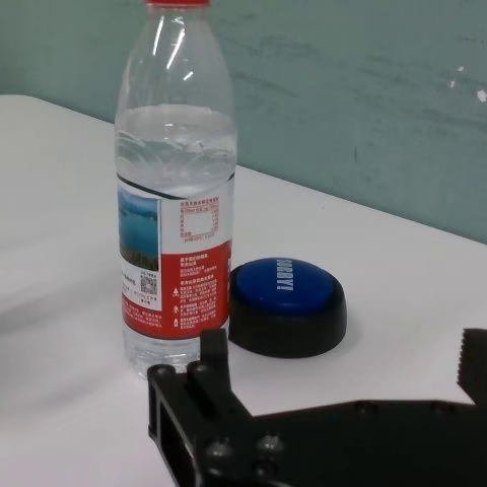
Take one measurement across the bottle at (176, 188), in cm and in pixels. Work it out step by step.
Real size ~ 5.9 cm
Opposite edges: (119, 188), (232, 188)
Size in the image = 232 - 119 = 113 px
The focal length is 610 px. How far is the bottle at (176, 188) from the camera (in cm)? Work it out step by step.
Distance from the camera = focal length * real size / size in the image = 610 * 5.9 / 113 = 31.8 cm
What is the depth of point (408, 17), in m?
0.529
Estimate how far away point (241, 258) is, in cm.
51.1
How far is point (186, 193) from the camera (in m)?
0.305
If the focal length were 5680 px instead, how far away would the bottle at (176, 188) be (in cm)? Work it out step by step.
Distance from the camera = focal length * real size / size in the image = 5680 * 5.9 / 113 = 296.6 cm
